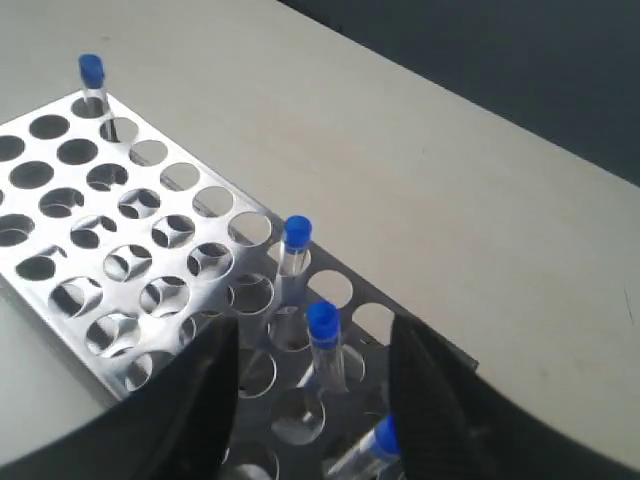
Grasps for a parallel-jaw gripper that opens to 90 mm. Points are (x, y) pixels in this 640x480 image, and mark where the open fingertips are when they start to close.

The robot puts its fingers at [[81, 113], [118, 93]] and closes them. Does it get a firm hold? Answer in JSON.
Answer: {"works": true}

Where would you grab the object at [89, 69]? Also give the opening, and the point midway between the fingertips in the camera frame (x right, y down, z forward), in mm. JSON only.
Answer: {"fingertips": [[94, 119], [104, 89]], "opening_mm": 30, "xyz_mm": [-131, -69, 297]}

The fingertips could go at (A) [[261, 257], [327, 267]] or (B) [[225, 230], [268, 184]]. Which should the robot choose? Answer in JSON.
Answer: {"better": "A", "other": "misses"}

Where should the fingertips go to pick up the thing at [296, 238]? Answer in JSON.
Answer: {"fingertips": [[231, 280], [351, 247]]}

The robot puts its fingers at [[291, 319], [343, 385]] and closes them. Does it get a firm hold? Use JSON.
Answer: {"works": true}

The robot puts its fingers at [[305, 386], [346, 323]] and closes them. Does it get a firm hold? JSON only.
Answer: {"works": true}

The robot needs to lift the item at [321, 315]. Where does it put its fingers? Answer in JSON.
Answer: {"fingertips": [[296, 382], [345, 322]]}

